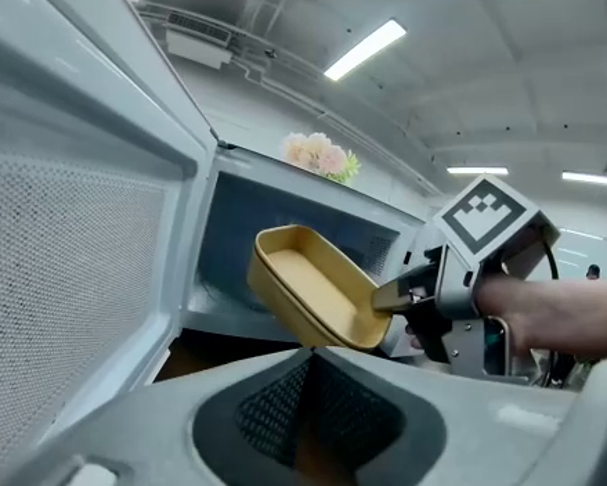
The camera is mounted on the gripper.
I'm trying to figure out if the container at (313, 285) or the surface at (201, 69) is closer to the camera. Which? Answer: the container at (313, 285)
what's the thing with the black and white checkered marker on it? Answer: It's a hand-held gripper device with a printed marker tag mounted on it.
Determine the distance from the surface at (472, 140) to the container at (313, 285). A rough figure will do. Answer: 5234 millimetres
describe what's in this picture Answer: A hand-held gripper is holding a yellow rectangular container in front of an open microwave, with flowers on top and ceiling lights overhead.
I'm wondering how far the surface at (252, 93) is from the surface at (155, 346). A rough figure will do. Answer: 3905 millimetres
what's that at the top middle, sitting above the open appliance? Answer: It's a bunch of pale pink flowers with some green leaves.
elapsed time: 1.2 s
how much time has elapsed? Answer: 1.2 s
